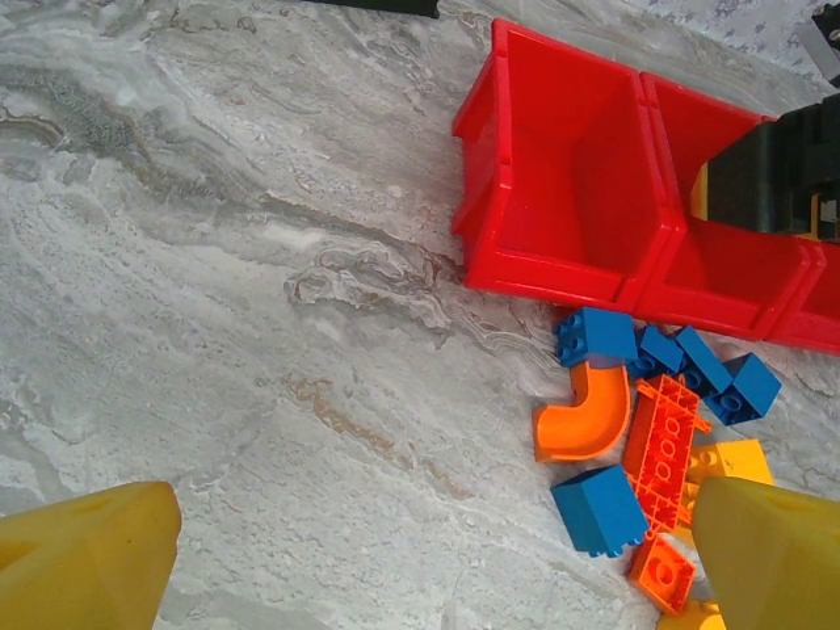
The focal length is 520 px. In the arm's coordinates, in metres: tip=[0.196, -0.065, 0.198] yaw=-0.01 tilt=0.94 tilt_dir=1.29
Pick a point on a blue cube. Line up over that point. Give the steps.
Blue cube: at (744, 400)
Going straight down, the gripper lands at: (303, 540)
Gap right in the picture ≈ 0.286 m
Gap up in the picture ≈ 0.092 m
Picture right, in the arm's axes = (cos(yaw), sin(yaw)) = (cos(-0.01), sin(-0.01)) = (1.000, -0.010)
Picture up, in the arm's axes = (-sin(yaw), cos(yaw)) = (0.010, 1.000)
Move = gap right * picture right + gap up * picture up = 0.286 * (1.000, -0.010) + 0.092 * (0.010, 1.000) = (0.287, 0.089) m
New position = tip + move = (0.196, -0.065) + (0.287, 0.089) = (0.483, 0.024) m
Distance to move = sqrt(0.287^2 + 0.089^2) = 0.300 m
Already lined up (within 0.02 m)? 0.300 >= 0.02, so no
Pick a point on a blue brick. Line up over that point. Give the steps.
Blue brick: at (599, 505)
Going straight down, the gripper lands at: (303, 540)
Gap right in the picture ≈ 0.155 m
Gap up in the picture ≈ 0.020 m
Picture right, in the arm's axes = (cos(yaw), sin(yaw)) = (cos(-0.01), sin(-0.01)) = (1.000, -0.010)
Picture up, in the arm's axes = (-sin(yaw), cos(yaw)) = (0.010, 1.000)
Move = gap right * picture right + gap up * picture up = 0.155 * (1.000, -0.010) + 0.020 * (0.010, 1.000) = (0.155, 0.018) m
New position = tip + move = (0.196, -0.065) + (0.155, 0.018) = (0.351, -0.047) m
Distance to move = sqrt(0.155^2 + 0.018^2) = 0.156 m
Already lined up (within 0.02 m)? 0.156 >= 0.02, so no
